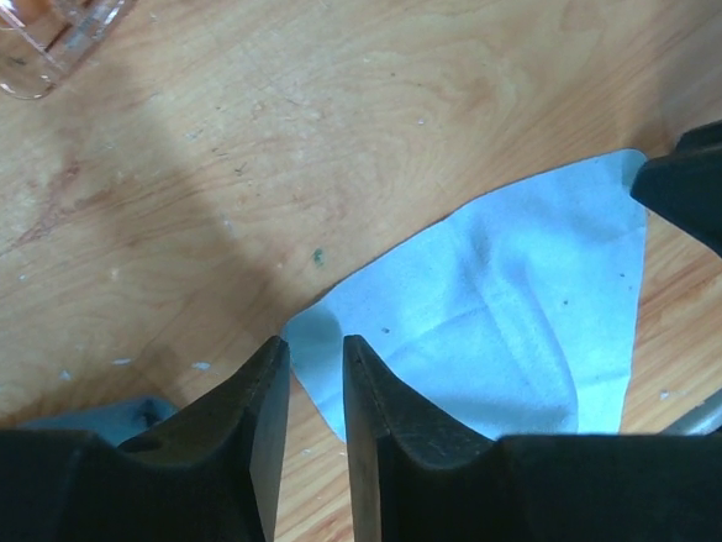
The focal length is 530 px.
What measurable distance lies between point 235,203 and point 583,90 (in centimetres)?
10.7

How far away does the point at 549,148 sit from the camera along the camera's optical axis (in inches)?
6.46

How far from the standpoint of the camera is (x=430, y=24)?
0.137m

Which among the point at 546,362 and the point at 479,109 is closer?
the point at 479,109

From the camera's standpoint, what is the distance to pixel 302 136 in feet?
0.440

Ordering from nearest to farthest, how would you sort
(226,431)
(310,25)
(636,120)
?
(226,431) < (310,25) < (636,120)

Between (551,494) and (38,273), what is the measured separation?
125mm

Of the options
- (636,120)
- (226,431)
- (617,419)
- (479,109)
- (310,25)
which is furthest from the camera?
(617,419)

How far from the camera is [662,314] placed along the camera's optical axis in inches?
8.23

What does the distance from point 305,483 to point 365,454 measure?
101 mm

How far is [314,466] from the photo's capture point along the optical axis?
0.171 m

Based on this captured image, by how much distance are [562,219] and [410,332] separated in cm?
6.0

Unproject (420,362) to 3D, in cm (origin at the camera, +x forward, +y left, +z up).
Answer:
(16.9, -1.8, -2.9)

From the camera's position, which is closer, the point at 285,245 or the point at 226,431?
the point at 226,431

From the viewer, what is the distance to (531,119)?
0.519ft

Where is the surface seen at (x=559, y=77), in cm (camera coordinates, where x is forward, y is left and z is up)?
(15.7, -5.6, 5.5)

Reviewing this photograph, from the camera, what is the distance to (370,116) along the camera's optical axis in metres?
0.139

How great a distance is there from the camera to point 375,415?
0.088 metres

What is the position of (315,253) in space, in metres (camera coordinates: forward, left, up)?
(0.146, 0.013, 0.005)

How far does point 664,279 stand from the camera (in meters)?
0.203

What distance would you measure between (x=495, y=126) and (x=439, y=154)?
19 mm

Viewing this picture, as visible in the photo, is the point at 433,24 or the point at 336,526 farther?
the point at 336,526

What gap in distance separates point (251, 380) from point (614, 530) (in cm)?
8.1
